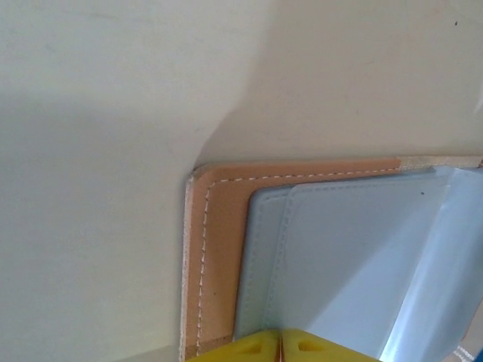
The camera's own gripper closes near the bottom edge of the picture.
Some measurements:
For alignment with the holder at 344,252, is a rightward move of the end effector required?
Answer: yes
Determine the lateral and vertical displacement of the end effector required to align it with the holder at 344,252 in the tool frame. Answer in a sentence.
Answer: To line the gripper up with the holder at 344,252 in its own frame, it should move 0.018 meters right and 0.021 meters up.
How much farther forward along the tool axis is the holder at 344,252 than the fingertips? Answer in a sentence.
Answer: The fingertips would come level with the holder at 344,252 after a forward move of 0.013 meters.
